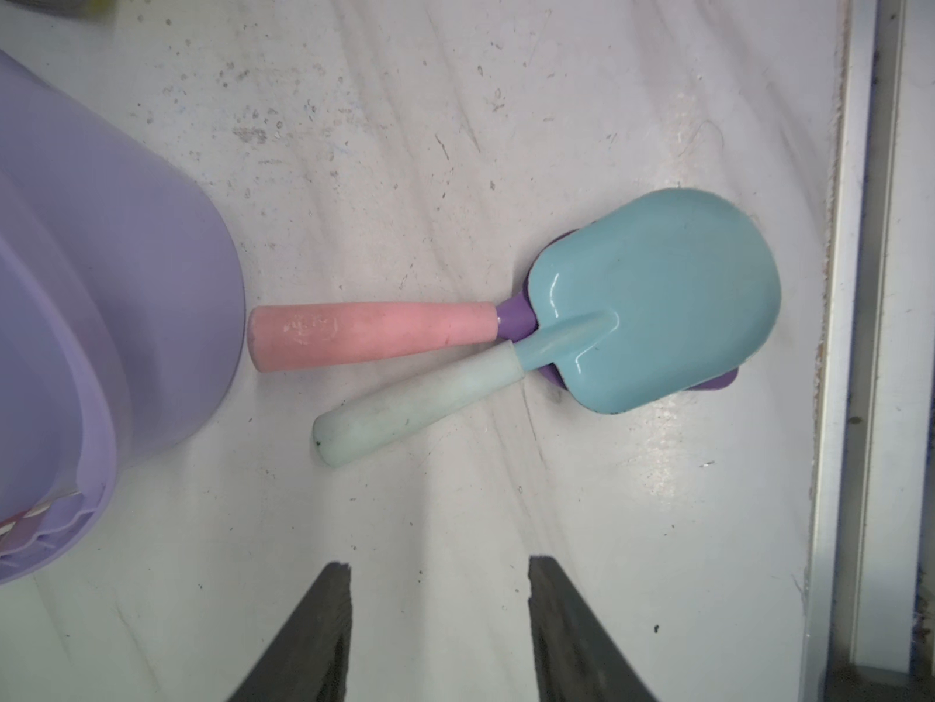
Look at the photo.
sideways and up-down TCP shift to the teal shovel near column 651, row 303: Right 88 millimeters / up 35 millimeters.
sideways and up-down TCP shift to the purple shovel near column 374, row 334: Left 20 millimeters / up 25 millimeters.
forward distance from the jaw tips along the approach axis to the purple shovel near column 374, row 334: 77 millimeters.
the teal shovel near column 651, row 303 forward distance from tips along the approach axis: 83 millimeters.
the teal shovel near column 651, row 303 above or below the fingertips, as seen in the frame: Above.
